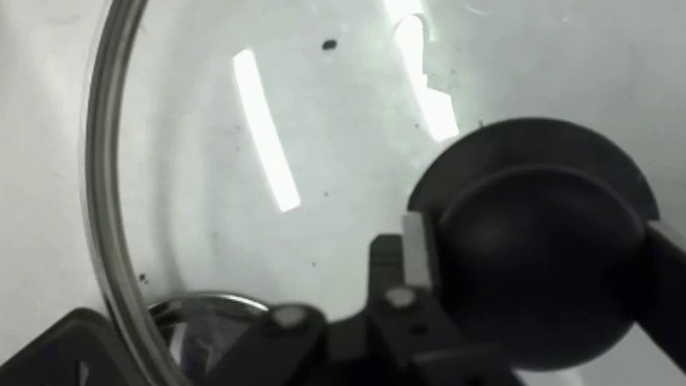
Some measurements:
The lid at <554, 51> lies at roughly 22cm from the camera.
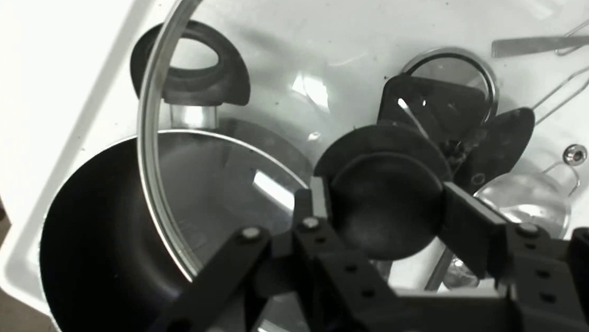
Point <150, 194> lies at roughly 23cm from the camera.
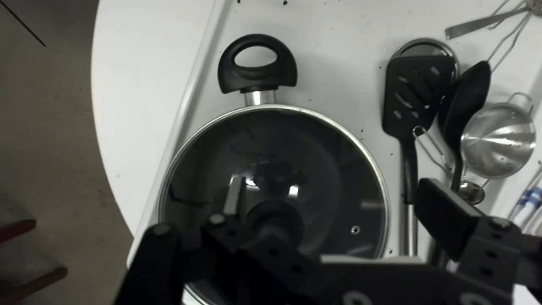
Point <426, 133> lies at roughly 40cm from the camera.
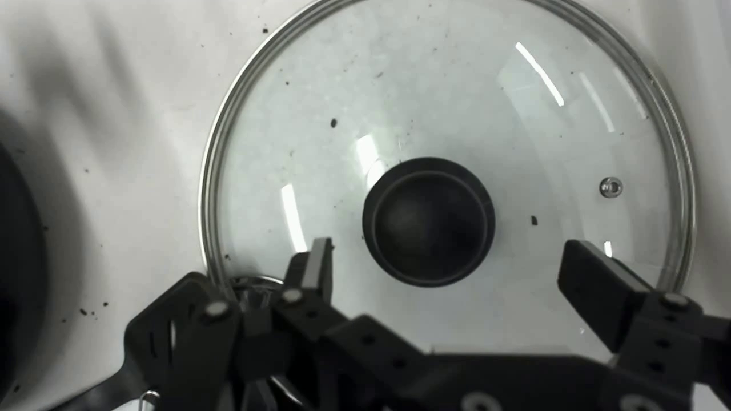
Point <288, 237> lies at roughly 24cm from the camera.
